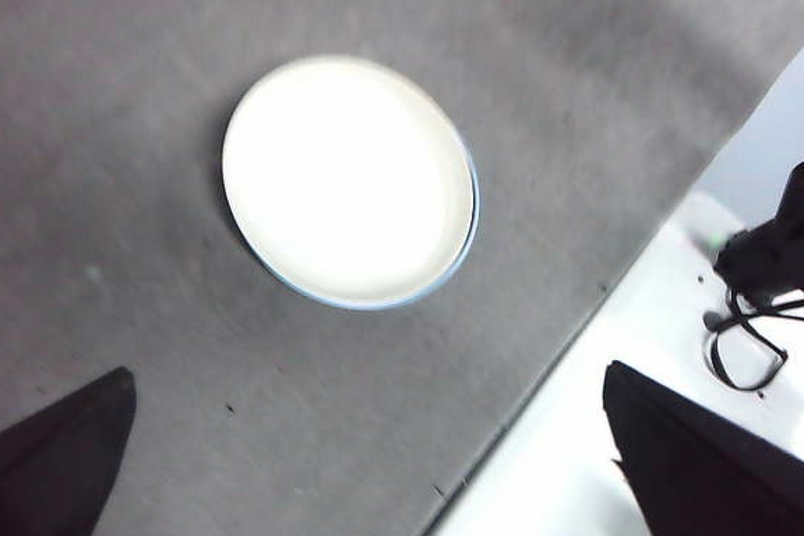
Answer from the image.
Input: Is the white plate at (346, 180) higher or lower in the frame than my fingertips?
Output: higher
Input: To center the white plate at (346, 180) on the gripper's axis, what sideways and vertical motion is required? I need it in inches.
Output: left by 0.9, down by 2.8
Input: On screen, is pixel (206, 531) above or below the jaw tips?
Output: below
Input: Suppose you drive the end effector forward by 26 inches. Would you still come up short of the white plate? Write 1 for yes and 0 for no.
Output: 0
